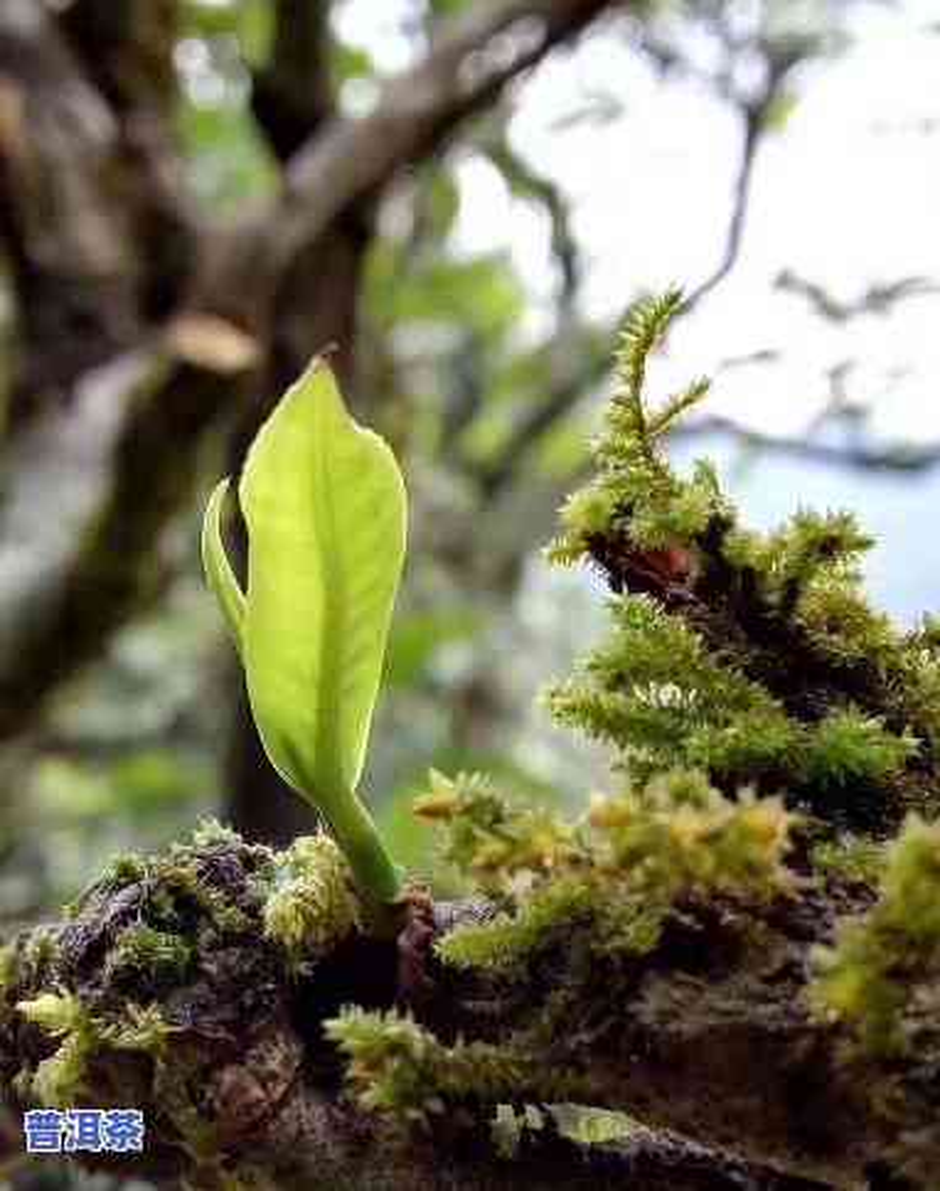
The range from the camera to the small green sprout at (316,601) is 0.164 m.
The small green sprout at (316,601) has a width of 0.013 m.
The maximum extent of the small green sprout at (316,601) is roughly 0.041 m.
